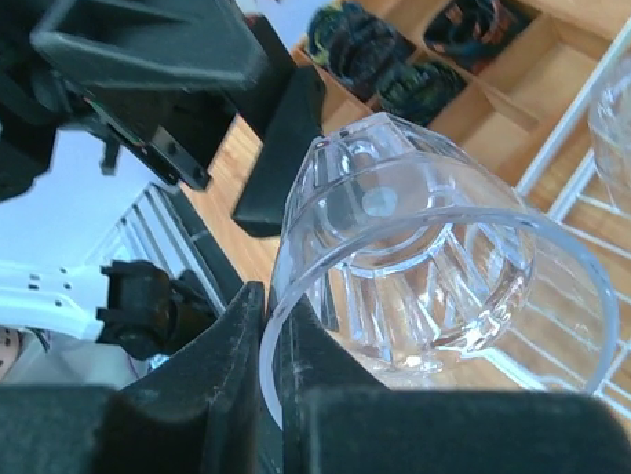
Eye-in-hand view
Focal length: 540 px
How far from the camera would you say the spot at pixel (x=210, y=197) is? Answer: Roughly 0.743 m.
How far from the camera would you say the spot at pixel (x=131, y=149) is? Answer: Roughly 0.231 m.
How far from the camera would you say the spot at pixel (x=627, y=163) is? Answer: Roughly 0.318 m.
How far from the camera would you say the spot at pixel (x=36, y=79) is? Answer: Roughly 0.266 m.
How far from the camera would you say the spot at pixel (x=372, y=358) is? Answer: Roughly 0.164 m.
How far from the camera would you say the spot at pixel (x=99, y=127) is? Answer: Roughly 0.276 m.
